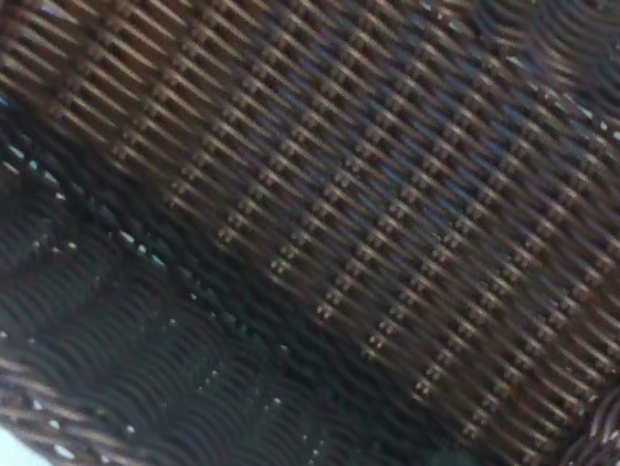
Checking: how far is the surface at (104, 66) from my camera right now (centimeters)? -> 30.8
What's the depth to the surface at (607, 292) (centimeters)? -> 29.3
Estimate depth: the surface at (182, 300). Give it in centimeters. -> 30.2
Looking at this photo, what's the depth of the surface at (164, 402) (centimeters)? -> 25.1
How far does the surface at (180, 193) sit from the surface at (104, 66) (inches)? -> 2.2
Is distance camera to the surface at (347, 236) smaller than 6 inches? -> no
